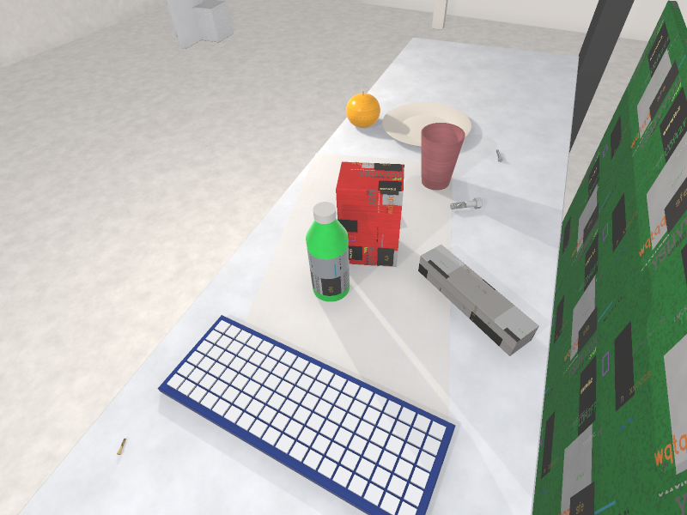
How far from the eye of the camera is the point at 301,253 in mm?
710

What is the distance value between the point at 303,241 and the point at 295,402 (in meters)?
0.302

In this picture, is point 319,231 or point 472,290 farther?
point 472,290

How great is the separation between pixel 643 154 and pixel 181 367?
1039 mm

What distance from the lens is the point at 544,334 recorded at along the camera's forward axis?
58.5cm

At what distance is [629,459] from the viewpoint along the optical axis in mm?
602

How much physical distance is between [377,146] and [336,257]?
45.4cm

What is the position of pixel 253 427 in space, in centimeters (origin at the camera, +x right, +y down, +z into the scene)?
(-10.7, 20.4, 49.1)

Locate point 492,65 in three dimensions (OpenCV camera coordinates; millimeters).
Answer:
(439, -566, 1209)

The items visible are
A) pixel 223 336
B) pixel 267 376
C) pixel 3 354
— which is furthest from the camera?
pixel 3 354

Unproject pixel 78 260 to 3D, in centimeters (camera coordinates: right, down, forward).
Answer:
(-108.0, 1.2, 167.2)

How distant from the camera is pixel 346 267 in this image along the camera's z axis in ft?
1.972

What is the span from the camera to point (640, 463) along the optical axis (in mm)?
572

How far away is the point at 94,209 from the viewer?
1.897 meters

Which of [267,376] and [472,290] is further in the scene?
[472,290]

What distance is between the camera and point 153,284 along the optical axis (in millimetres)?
1570

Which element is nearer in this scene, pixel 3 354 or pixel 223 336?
pixel 223 336

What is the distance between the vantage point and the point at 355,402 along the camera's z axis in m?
0.509

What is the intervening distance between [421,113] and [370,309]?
0.606m

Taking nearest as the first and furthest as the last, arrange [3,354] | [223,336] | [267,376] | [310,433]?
[310,433]
[267,376]
[223,336]
[3,354]

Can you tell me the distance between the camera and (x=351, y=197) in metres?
0.584

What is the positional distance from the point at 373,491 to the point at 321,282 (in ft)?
0.912

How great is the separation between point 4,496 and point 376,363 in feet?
3.874
